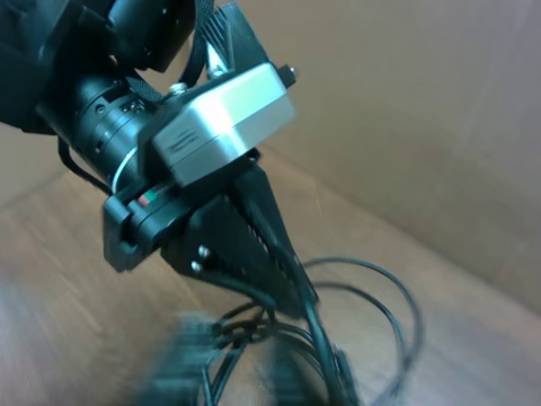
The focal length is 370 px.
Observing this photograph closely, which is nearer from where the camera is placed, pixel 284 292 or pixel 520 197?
pixel 284 292

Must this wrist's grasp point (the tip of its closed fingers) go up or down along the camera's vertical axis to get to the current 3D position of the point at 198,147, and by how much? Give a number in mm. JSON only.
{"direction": "up", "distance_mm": 55}

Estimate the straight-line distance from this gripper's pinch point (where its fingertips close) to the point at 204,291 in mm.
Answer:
607

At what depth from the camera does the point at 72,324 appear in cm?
64.3

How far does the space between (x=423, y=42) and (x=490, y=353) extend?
1.556 feet

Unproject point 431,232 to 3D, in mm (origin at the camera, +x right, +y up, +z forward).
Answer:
(293, -55, 698)

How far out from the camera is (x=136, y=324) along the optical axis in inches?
25.11

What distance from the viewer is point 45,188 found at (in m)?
0.881

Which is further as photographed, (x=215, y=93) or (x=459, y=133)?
(x=459, y=133)

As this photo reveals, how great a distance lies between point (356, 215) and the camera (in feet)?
2.546

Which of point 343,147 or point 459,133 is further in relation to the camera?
point 343,147

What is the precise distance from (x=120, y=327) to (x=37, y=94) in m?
0.565

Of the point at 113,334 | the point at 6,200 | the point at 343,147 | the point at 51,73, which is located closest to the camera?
the point at 51,73

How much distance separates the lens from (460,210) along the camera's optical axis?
0.623m

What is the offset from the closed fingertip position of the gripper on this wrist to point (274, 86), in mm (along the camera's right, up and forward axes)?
(10, 78, 44)

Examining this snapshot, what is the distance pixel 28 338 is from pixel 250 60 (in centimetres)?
71.8

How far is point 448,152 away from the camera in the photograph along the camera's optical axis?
578 millimetres

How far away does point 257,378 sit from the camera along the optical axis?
0.574 meters

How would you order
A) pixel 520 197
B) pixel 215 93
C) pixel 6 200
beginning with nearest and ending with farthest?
pixel 215 93 < pixel 520 197 < pixel 6 200

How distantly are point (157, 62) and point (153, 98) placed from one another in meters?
0.022

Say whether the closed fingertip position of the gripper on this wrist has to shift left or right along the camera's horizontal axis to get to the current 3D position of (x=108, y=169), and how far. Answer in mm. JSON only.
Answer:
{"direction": "left", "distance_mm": 77}

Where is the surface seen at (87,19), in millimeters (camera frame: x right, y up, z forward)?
(-93, 93, 177)

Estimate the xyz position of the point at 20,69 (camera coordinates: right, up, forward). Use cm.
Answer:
(-11.6, 6.2, 15.9)

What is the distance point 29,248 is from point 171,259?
0.737m

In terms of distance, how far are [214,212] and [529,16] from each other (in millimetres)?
438

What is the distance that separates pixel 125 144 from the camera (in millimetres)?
183

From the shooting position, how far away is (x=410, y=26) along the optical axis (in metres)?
0.506
